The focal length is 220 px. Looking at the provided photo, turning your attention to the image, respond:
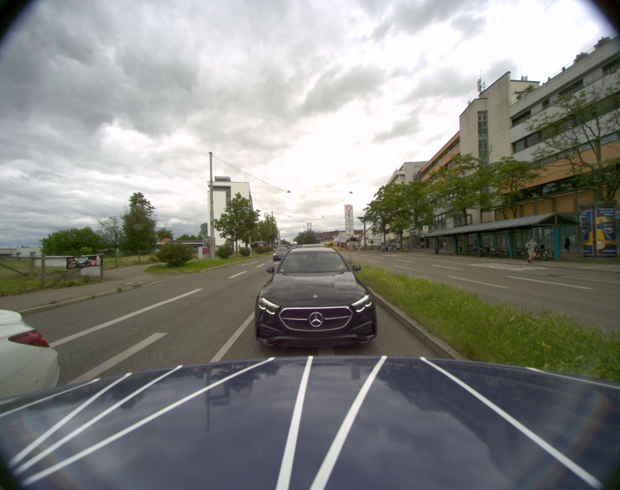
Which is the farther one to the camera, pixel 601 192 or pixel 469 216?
pixel 469 216

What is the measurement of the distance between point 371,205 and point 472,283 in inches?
1445

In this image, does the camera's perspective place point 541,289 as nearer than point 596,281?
Yes

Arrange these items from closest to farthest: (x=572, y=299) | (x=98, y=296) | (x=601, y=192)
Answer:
(x=572, y=299)
(x=98, y=296)
(x=601, y=192)

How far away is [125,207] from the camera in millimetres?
46394

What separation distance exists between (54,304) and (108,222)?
50.7 metres

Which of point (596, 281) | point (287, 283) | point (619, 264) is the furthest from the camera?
point (619, 264)

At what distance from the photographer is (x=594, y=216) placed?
15.0 m

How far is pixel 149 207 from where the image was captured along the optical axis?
54.9m

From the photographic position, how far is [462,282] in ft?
31.7

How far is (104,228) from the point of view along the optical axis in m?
43.6

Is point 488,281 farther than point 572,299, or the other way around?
point 488,281

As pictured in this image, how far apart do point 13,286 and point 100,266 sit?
2773 mm

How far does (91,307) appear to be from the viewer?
6.72m

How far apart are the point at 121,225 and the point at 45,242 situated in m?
11.2

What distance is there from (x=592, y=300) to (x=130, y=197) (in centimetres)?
6734

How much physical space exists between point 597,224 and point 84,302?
2809 cm

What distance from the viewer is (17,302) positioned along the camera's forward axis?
22.7 feet

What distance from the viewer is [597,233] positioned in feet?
48.6

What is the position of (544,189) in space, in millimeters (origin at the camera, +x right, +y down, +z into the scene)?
(30026, -7472, 28050)

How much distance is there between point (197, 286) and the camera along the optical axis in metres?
9.96

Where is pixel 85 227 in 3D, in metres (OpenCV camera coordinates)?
(-42.15, -3.67, 40.65)

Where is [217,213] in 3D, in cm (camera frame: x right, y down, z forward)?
(-3166, -1166, 7373)
